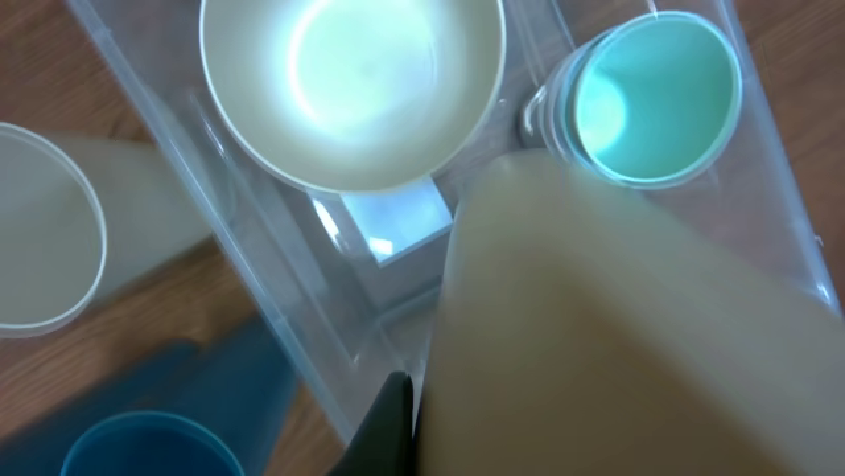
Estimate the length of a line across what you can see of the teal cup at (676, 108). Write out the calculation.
Real span ~ 7.6 cm
Edges: (585, 60), (729, 137)
Span in the image = sqrt((729 - 585)**2 + (137 - 60)**2) = 163 px
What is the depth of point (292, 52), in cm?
29.0
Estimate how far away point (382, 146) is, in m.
0.30
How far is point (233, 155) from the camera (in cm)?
25.4
